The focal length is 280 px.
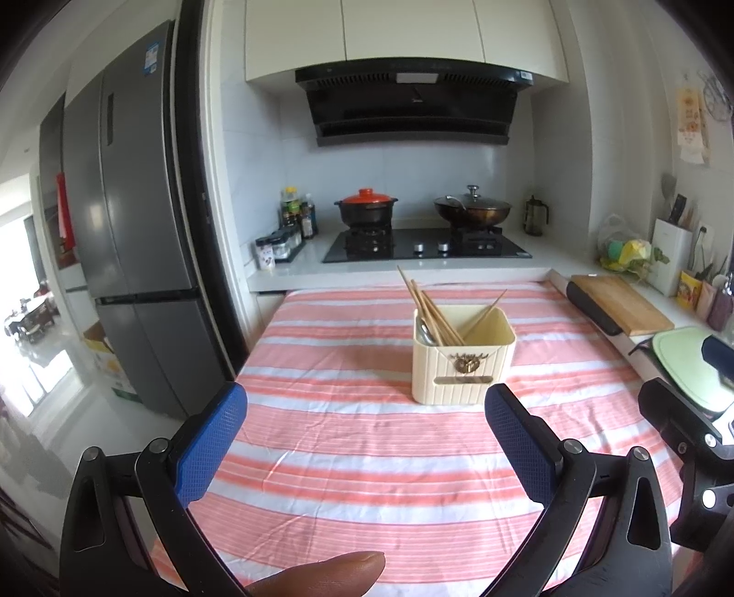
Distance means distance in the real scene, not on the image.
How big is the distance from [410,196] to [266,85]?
2.769ft

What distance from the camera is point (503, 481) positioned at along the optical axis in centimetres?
30.1

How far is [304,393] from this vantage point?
49.2 cm

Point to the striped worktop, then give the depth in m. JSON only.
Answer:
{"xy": [367, 436], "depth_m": 0.402}

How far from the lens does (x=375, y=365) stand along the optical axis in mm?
553

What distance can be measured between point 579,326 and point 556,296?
0.573ft

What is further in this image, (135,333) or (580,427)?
(135,333)

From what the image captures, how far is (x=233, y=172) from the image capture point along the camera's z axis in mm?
775

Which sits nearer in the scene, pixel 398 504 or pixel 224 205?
pixel 398 504

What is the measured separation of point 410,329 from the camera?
65.6cm

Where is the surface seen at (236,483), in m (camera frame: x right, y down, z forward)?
(-0.186, 0.261, 0.322)

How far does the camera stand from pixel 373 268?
2.873ft

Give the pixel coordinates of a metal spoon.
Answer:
[425,333]

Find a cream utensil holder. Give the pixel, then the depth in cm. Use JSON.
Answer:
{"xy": [464, 356], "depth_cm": 39.1}

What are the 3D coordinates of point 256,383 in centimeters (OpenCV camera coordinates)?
(-21.4, 15.8, 51.9)

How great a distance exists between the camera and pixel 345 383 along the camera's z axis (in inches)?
20.17

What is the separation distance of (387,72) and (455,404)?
3.421 feet

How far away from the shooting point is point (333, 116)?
1.000 meters

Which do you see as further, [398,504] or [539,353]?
[539,353]

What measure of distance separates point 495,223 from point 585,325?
21.41 inches
